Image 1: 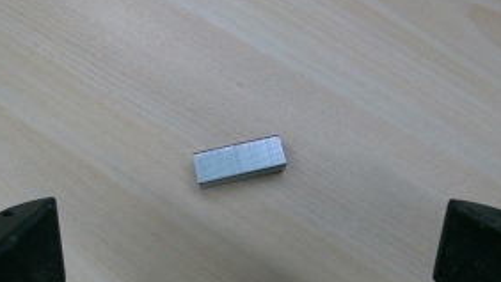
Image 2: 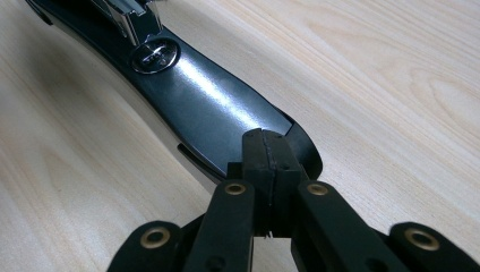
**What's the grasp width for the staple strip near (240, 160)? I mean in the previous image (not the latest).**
About 0.5 inches across.

